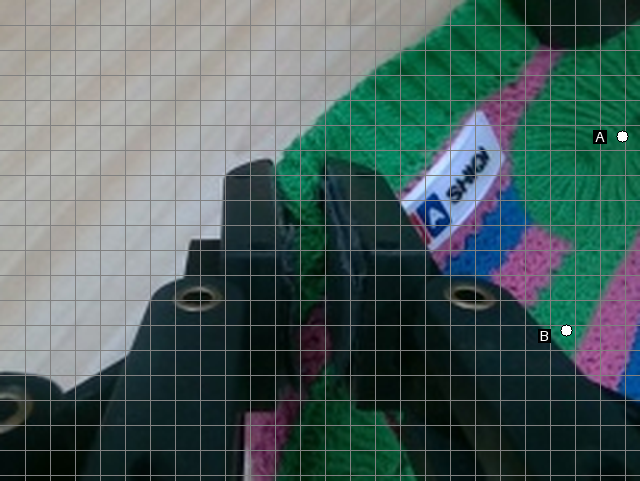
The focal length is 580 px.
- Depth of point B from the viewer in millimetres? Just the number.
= 155
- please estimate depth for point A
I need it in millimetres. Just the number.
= 161
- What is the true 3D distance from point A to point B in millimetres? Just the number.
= 54
